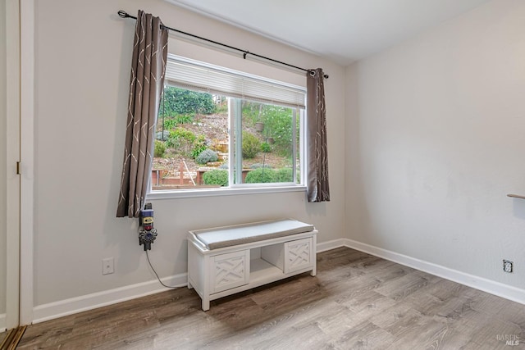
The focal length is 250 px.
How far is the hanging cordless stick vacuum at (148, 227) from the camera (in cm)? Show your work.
Opposite edges: (148, 202), (147, 251)
True size ≈ 38.3 cm
Size in pixels = sqrt((148 - 147)^2 + (251 - 202)^2) = 49 px
Distance = focal length * true size / size in pixels = 250 * 38.3 / 49 = 195.4 cm
